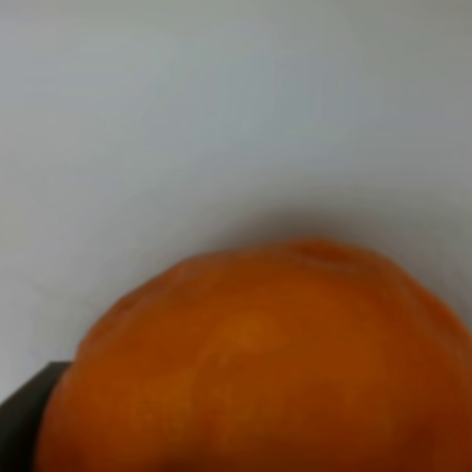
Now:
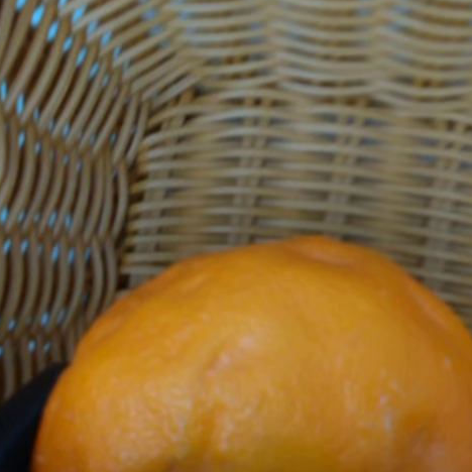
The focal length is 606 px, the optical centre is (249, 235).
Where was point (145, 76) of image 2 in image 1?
out of view
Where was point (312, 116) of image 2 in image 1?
out of view
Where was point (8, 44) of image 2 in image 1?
out of view
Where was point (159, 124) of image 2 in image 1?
out of view
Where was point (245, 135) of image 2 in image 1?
out of view
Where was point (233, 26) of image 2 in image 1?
out of view
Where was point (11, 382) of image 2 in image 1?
on the gripper
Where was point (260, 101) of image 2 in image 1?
out of view
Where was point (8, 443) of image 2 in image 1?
on the gripper
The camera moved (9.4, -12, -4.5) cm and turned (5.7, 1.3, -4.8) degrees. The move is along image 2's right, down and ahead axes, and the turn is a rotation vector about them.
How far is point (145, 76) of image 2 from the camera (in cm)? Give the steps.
Match in image 1: out of view, so can't triangulate
Estimated depth ≈ 15.0 cm
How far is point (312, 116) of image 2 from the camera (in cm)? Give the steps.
Match in image 1: out of view, so can't triangulate
Estimated depth ≈ 15.6 cm
